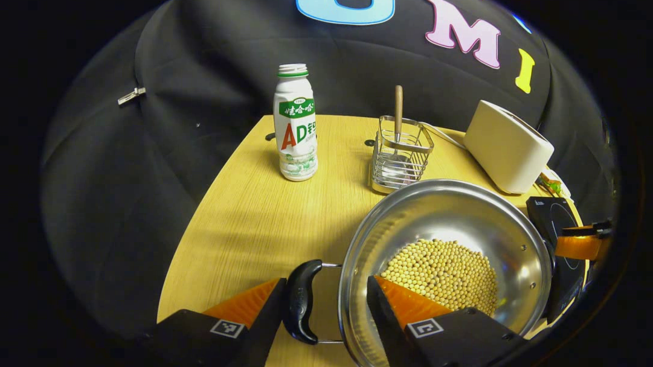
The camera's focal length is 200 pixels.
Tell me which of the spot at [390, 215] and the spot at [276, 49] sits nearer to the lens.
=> The spot at [390, 215]
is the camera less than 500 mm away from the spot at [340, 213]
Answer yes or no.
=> Yes
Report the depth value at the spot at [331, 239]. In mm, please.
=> 222 mm
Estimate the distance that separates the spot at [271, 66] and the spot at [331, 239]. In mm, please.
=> 533 mm
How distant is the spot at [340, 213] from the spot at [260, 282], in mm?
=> 143 mm
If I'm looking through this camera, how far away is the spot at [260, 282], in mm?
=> 170 mm
